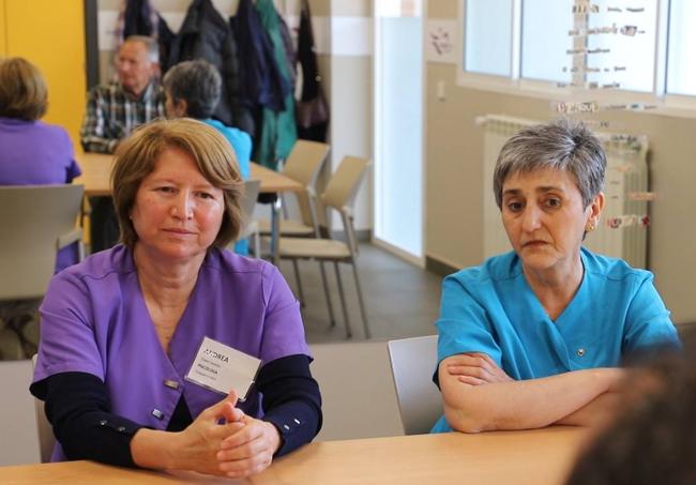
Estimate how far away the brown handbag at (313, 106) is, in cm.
817.2
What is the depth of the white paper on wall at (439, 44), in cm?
691.0
